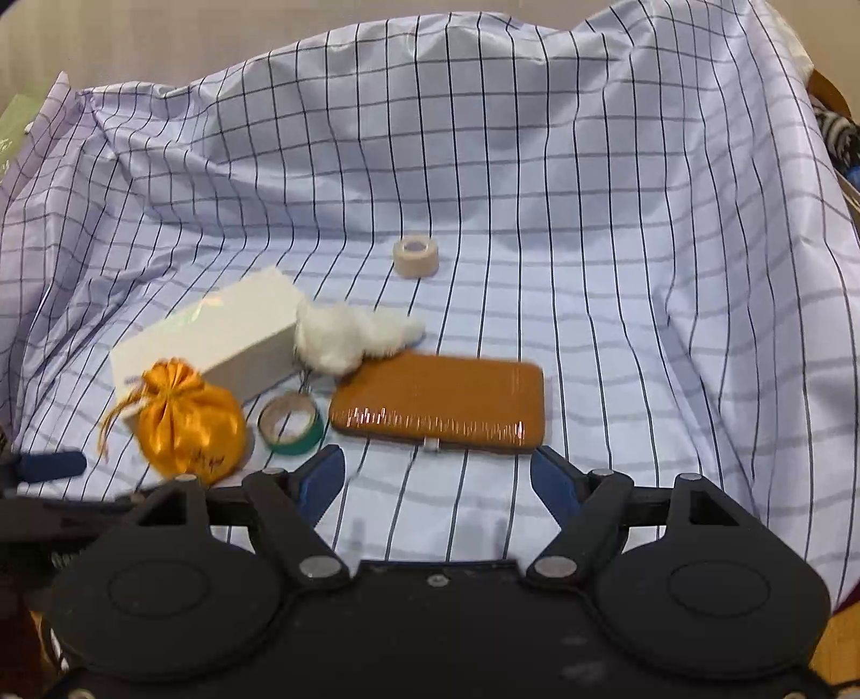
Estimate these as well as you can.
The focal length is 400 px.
What's the actual width across the beige tape roll at <416, 253>? Answer: 1.8in
how far away is the shiny orange drawstring pouch at <189, 428> from the white box at <237, 336> Answer: 3.4in
Which object has the greater depth, the white box at <237, 336> or the shiny orange drawstring pouch at <189, 428>? Answer: the white box
In this picture, how far from the camera is the fluffy white toy at <336, 336>? Answer: 10.9in
